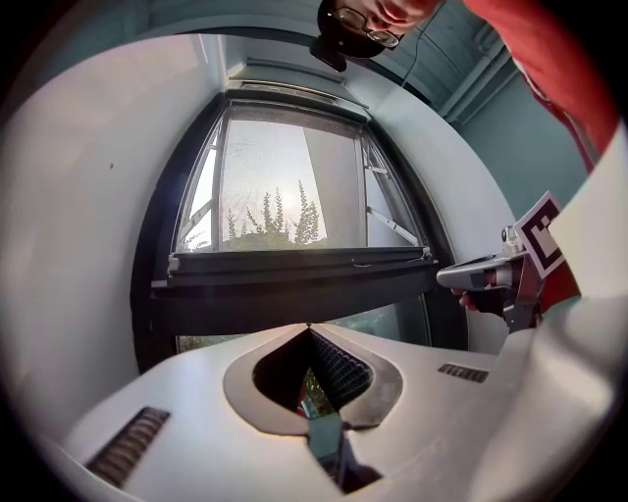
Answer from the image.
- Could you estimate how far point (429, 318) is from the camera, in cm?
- 42.9 cm
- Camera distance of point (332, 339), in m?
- 0.078 m
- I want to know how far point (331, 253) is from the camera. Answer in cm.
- 28.6 cm
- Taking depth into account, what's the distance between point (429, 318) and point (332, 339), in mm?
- 573 mm
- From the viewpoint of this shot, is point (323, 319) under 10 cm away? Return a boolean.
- false
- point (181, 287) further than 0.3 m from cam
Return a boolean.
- false
